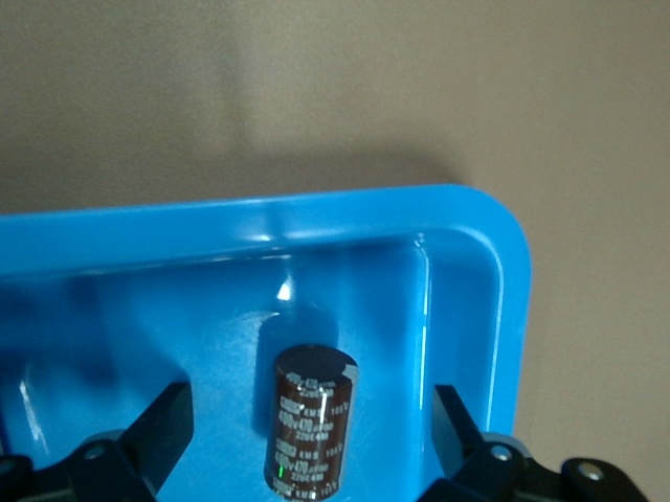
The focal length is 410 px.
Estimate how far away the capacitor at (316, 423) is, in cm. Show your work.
Real size ≈ 2.6 cm
Opposite edges: (273, 419), (349, 427)
Size in pixels = sqrt((349 - 273)^2 + (427 - 419)^2) = 76 px
Distance from the camera = focal length * real size / size in pixels = 410 * 2.6 / 76 = 14.0 cm
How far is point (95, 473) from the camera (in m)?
0.097
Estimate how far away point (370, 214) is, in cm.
11.5
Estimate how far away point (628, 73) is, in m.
0.166
